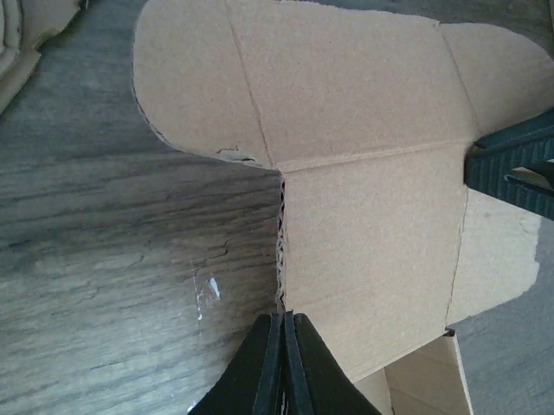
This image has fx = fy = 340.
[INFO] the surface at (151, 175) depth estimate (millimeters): 181
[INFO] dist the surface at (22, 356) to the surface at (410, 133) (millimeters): 190
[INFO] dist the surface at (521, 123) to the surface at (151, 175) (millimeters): 176
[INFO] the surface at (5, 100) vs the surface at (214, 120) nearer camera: surface at (214, 120)
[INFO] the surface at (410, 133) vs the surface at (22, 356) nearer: surface at (410, 133)
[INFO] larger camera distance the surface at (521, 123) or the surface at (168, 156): surface at (168, 156)
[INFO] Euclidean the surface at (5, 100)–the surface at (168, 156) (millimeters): 75
